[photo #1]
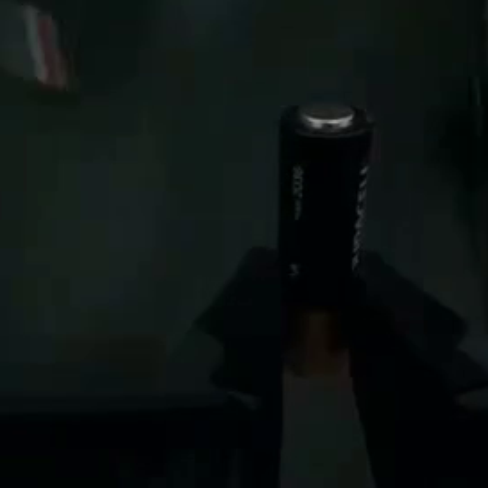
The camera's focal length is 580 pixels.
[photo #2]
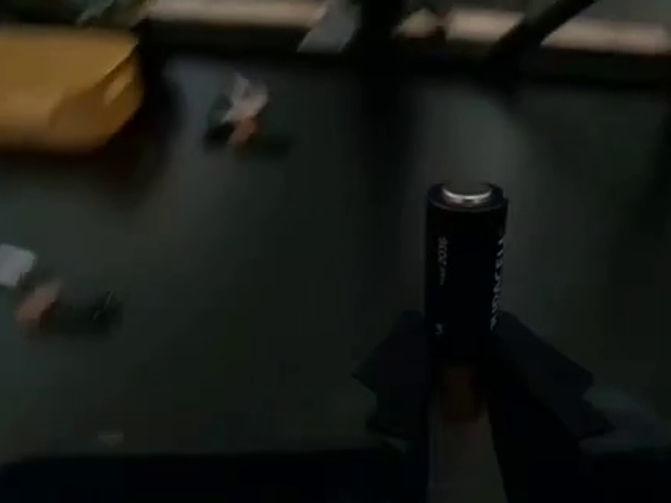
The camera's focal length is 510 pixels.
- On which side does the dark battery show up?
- Right
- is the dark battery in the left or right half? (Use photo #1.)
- Right
